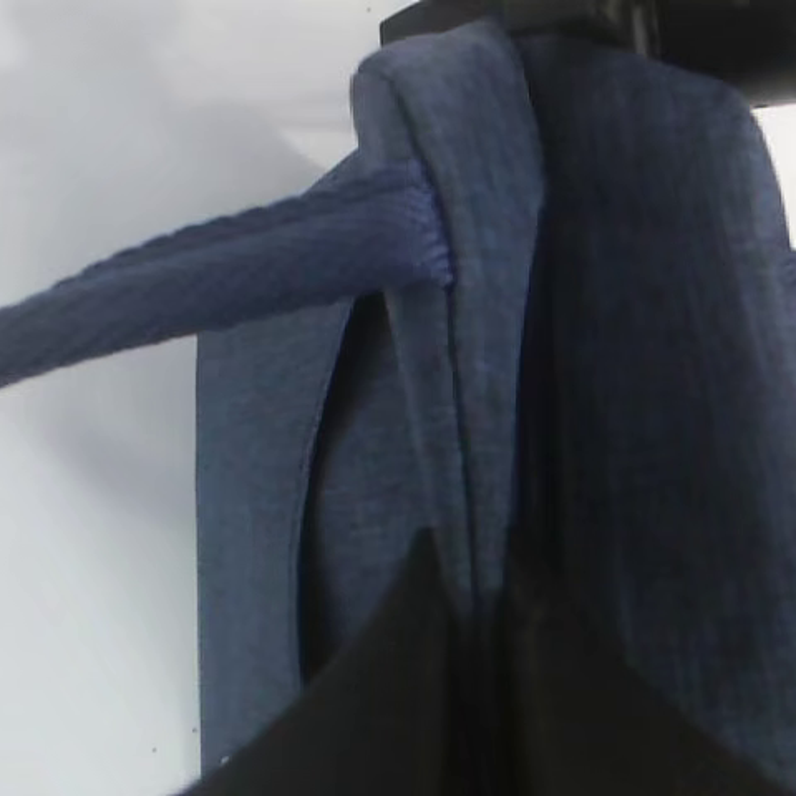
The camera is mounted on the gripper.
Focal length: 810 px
State whether the lunch bag located at (589, 413) appears left or right of the gripper.
right
Along the approach axis only, how far from the fingertips to the lunch bag located at (589, 413) (mm)? Just the number.
6
how far up or down should you move the gripper, in its own frame, to line up on the lunch bag located at (589, 413) (mm)? Just the number. Use signs: + is down.
-25
